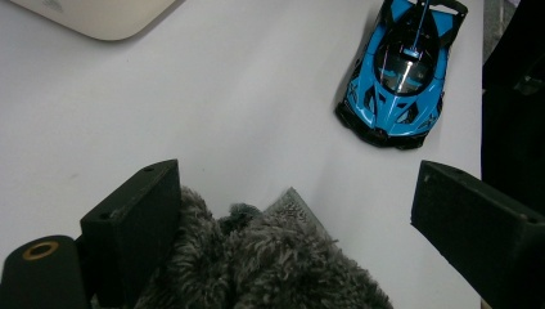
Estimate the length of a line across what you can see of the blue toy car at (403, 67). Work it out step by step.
Real span ~ 6.3 cm
Edge pixels: (364, 50), (442, 85)
Apparent span = sqrt((442 - 364)**2 + (85 - 50)**2) = 85 px
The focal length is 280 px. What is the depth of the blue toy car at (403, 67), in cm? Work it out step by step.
Depth = focal length * real span / apparent span = 280 * 6.3 / 85 = 20.8 cm
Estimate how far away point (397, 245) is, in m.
0.17
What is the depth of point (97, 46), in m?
0.23
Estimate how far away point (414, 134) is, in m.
0.19
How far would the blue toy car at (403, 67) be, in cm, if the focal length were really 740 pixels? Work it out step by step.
Depth = focal length * real span / apparent span = 740 * 6.3 / 85 = 54.8 cm
